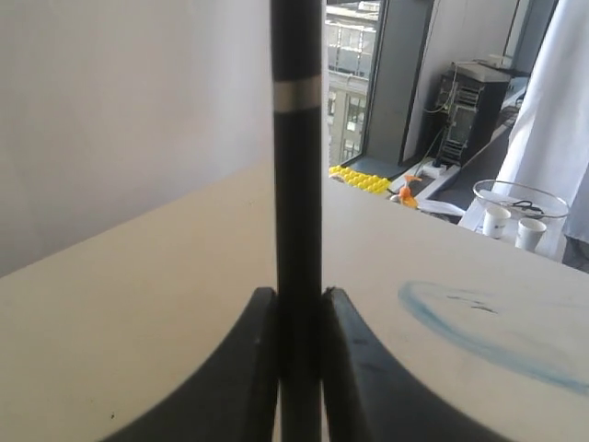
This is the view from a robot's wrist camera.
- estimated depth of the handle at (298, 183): 0.089 metres
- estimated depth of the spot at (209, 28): 0.556 metres
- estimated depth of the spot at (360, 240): 0.474 metres
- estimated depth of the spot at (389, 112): 2.272 metres
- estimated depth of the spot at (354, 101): 2.432 metres
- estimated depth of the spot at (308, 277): 0.095 metres
